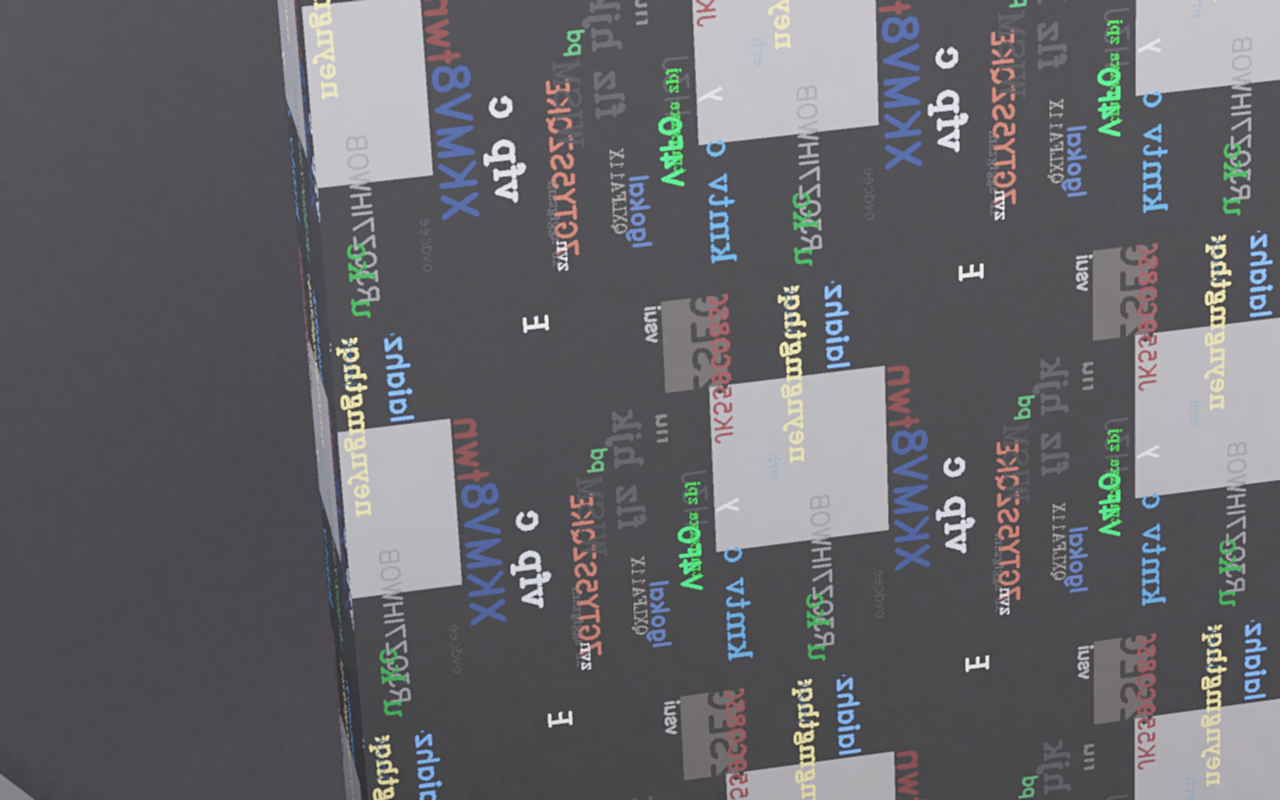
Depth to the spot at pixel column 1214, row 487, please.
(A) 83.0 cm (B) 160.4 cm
A
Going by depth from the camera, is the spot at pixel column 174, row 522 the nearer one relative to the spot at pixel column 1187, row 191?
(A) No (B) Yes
A
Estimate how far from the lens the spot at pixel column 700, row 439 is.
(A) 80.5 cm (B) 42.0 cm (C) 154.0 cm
A
